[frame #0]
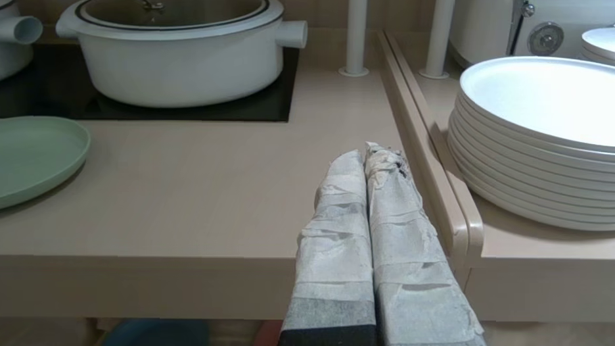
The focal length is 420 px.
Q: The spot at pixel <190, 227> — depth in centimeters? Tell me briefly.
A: Close to 40.4 cm.
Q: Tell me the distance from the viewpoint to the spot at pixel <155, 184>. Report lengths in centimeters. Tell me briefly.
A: Roughly 46.7 cm from the viewpoint.
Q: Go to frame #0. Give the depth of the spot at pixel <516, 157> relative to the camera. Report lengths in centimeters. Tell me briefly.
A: 37.5 cm from the camera.
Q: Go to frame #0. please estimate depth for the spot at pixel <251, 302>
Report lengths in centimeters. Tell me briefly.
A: 40.1 cm or so.
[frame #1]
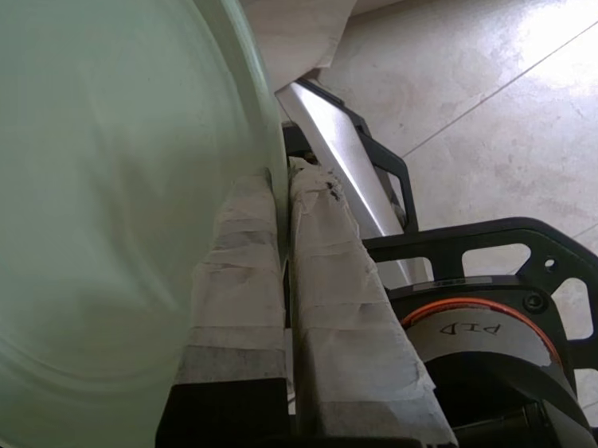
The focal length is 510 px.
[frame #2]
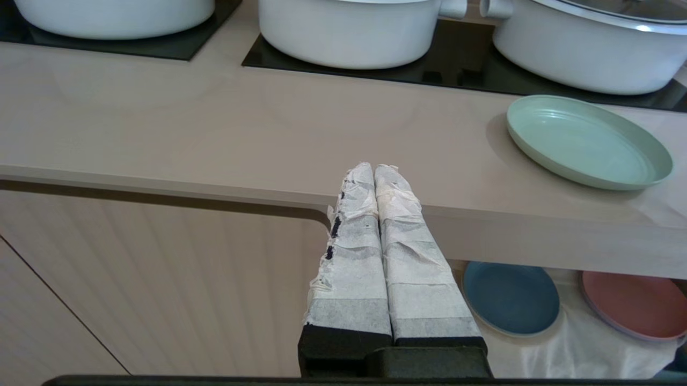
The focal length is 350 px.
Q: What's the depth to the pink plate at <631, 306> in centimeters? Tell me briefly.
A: Maybe 72.3 cm.
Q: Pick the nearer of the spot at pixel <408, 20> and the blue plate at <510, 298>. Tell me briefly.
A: That's the spot at pixel <408, 20>.
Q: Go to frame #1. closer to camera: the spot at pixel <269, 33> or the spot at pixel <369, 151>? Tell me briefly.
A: The spot at pixel <269, 33> is closer to the camera.
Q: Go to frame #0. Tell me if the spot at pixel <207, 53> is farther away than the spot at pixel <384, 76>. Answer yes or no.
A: No.
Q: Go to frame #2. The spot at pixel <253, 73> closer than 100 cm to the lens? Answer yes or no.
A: Yes.
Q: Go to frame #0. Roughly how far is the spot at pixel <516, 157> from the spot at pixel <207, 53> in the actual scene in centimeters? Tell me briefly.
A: The distance is about 40.9 cm.
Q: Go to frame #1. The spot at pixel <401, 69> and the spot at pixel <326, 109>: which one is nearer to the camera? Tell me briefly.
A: The spot at pixel <326, 109> is closer.
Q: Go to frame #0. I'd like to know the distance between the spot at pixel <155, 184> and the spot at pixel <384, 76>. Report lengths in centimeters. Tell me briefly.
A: Looks like 43.5 cm.
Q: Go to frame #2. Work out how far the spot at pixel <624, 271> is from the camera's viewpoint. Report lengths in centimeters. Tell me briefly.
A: Depth: 43.2 cm.
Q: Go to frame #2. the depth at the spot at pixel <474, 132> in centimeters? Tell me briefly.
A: It's roughly 46.9 cm from the lens.
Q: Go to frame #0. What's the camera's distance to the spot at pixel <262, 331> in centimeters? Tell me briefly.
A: 71.3 cm.
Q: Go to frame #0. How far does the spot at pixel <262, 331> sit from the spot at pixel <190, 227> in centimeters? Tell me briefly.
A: 37.9 cm
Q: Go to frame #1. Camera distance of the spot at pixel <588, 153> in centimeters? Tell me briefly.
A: About 106.7 cm.
